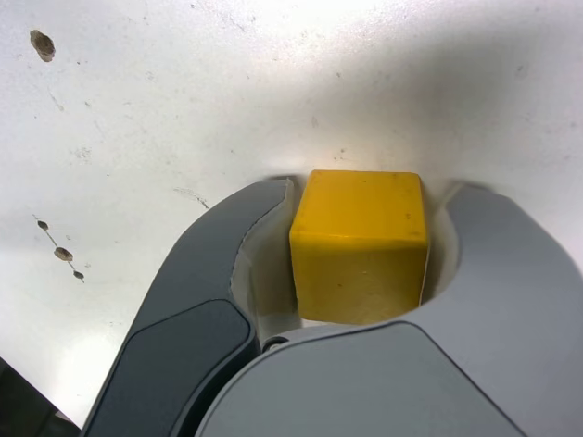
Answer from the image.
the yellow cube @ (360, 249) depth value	10.6 cm
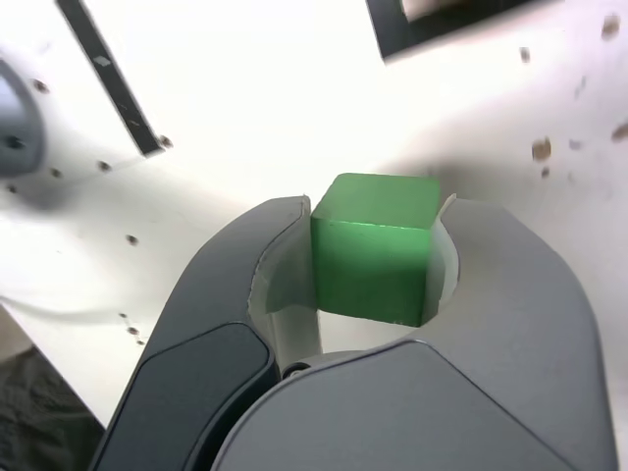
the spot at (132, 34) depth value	25.0 cm
